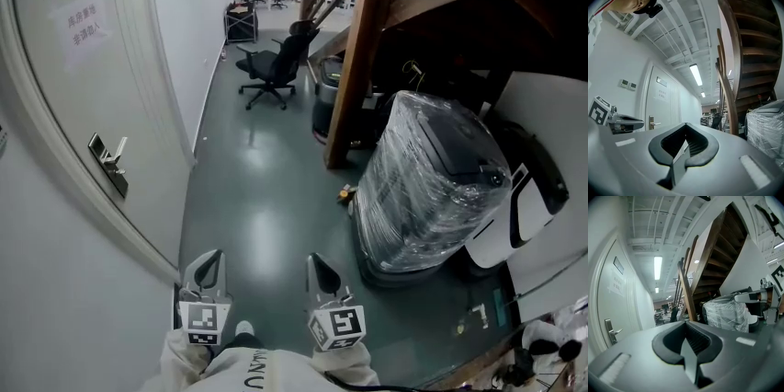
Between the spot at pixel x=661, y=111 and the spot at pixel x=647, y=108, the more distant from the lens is the spot at pixel x=661, y=111.
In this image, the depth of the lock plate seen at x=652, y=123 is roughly 0.73 m.
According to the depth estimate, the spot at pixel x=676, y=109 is 1.38 m from the camera.
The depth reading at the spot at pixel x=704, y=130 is 0.08 m.
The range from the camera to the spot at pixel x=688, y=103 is 2.23 m.
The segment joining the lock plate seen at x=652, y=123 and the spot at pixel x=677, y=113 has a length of 0.72 m.
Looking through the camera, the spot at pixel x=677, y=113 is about 1.40 m away.
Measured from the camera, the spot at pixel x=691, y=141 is 0.09 m away.
